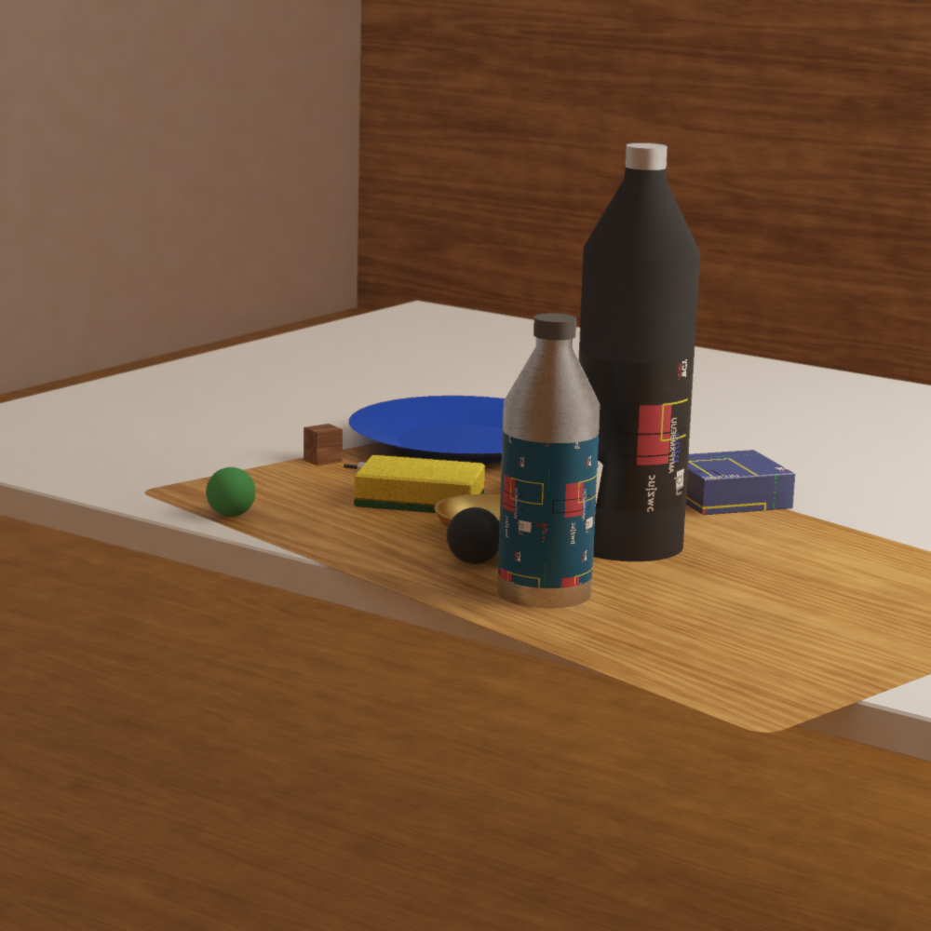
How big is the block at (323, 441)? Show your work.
Physical size: about 3.5 cm
Endpoints: (323, 425), (323, 465)
Apparent size = 465 - 425 = 40 px
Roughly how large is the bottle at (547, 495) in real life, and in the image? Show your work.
Physical size: about 20.9 cm
Endpoints: (543, 607), (555, 313)
Apparent size = sqrt((555 - 543)^2 + (607 - 313)^2) = 294 px
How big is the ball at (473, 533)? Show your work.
Physical size: about 4.2 cm
Endpoints: (473, 507), (473, 563)
Apparent size = 563 - 507 = 56 px
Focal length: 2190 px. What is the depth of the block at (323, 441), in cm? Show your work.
Depth = focal length * physical size / apparent size = 2190 * 3.5 / 40 = 191.6 cm
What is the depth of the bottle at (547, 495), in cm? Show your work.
Depth = focal length * physical size / apparent size = 2190 * 20.9 / 294 = 155.7 cm
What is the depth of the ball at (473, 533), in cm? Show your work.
Depth = focal length * physical size / apparent size = 2190 * 4.2 / 56 = 164.2 cm
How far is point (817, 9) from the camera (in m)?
4.895
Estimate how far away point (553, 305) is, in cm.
545.8
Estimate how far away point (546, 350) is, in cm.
153.2
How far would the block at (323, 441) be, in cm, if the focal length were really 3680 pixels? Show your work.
Depth = focal length * physical size / apparent size = 3680 * 3.5 / 40 = 322.0 cm
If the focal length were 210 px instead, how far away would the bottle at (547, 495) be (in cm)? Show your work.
Depth = focal length * physical size / apparent size = 210 * 20.9 / 294 = 14.9 cm
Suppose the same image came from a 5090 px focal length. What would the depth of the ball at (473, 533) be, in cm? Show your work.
Depth = focal length * physical size / apparent size = 5090 * 4.2 / 56 = 381.8 cm
